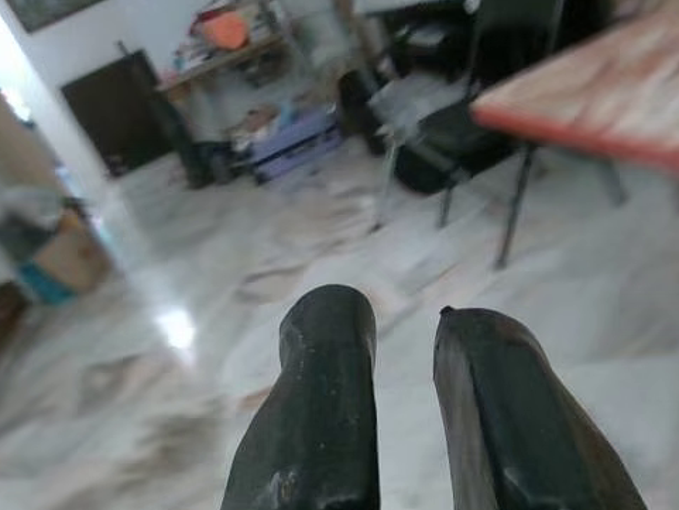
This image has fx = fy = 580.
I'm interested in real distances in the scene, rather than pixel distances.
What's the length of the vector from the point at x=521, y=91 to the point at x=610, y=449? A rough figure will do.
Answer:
Around 0.68m.
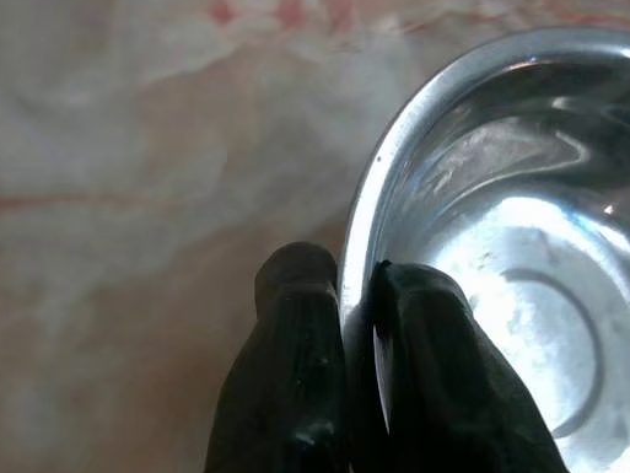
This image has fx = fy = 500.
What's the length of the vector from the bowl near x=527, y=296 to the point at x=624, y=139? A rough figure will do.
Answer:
Around 0.05m.
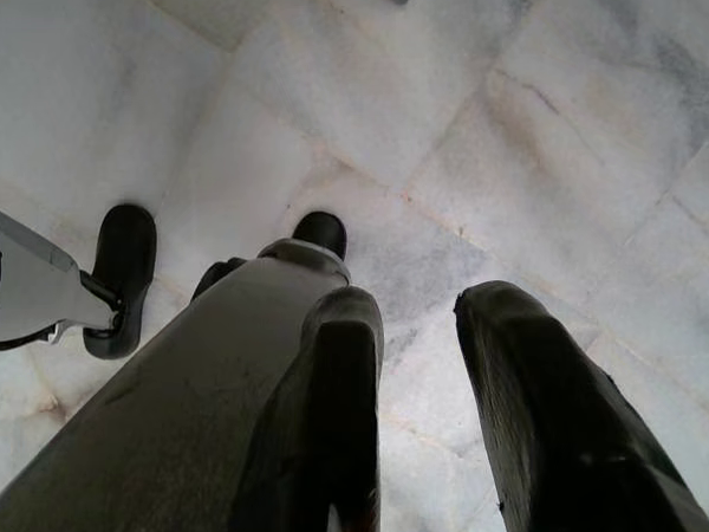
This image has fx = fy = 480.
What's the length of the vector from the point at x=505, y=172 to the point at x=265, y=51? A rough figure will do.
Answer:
Around 0.34m.
